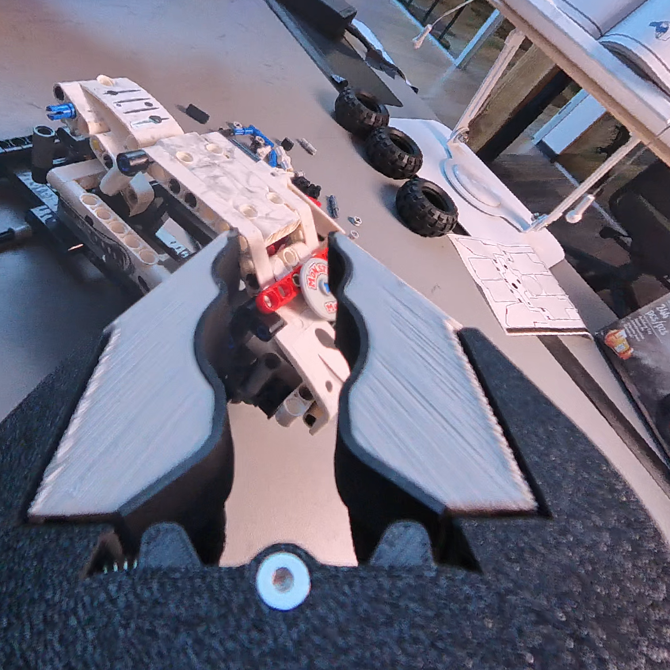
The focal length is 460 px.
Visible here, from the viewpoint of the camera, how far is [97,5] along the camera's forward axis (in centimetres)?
32.2

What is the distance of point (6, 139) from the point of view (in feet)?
0.710

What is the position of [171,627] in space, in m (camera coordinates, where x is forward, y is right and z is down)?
(0.050, -0.017, 0.030)

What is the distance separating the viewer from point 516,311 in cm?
40.4

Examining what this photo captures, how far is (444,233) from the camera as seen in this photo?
39.3 centimetres

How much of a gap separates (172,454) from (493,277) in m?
0.388

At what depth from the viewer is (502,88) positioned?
7.761 feet

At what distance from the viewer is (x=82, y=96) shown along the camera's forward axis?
16.1 cm

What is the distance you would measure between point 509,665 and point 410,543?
0.015 m

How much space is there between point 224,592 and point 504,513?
1.51 inches

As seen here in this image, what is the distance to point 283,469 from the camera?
0.213 meters

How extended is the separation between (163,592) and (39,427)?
36mm

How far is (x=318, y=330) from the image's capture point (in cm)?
16.3

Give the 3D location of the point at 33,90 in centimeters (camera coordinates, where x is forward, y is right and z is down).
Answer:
(24.2, -17.9, -14.5)

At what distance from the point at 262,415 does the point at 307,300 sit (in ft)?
0.278

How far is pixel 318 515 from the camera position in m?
0.212

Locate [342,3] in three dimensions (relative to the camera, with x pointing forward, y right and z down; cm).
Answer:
(56.8, 0.9, -44.0)

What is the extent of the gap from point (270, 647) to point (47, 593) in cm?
2.7
